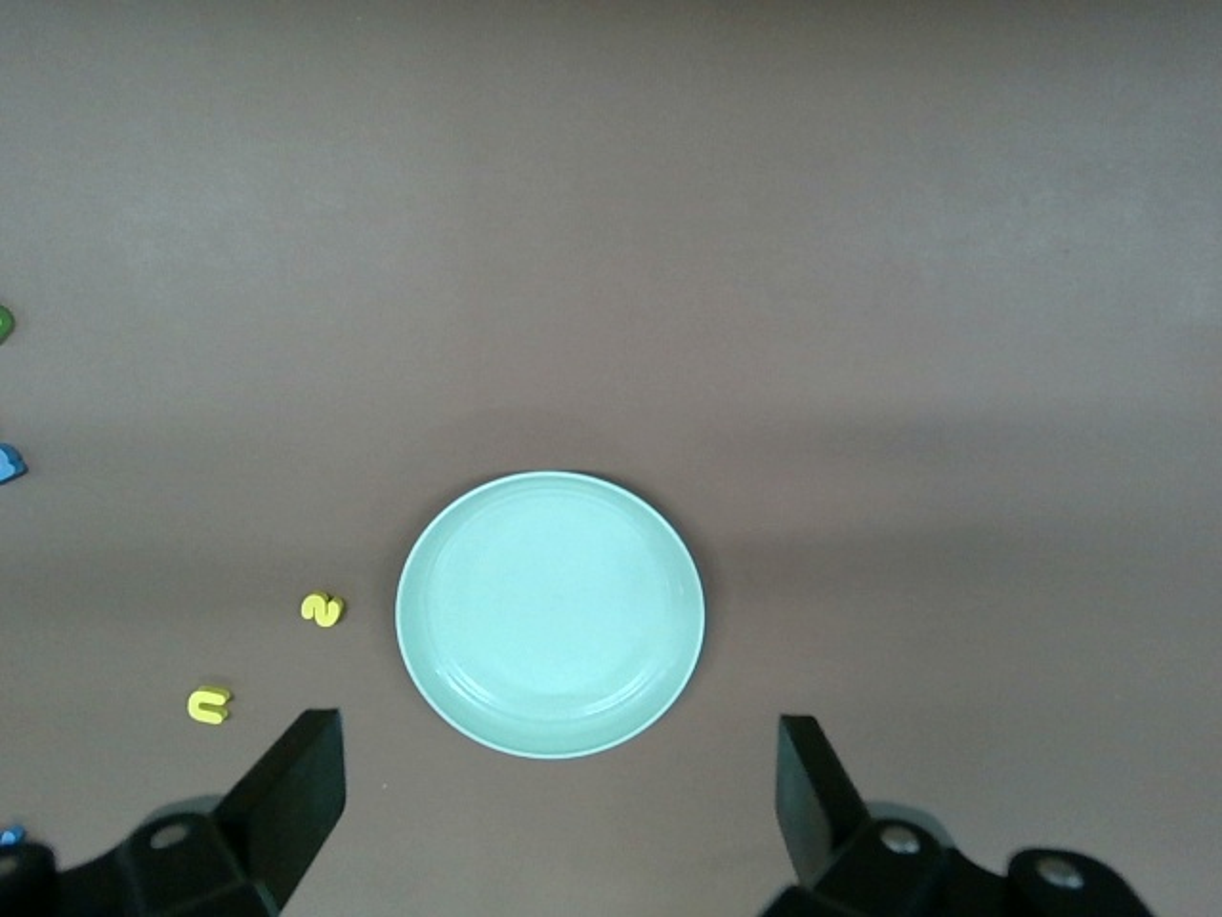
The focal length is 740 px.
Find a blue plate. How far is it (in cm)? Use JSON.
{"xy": [548, 610], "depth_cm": 49.7}
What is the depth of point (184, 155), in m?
0.439
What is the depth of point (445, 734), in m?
0.520
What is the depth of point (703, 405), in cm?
47.6
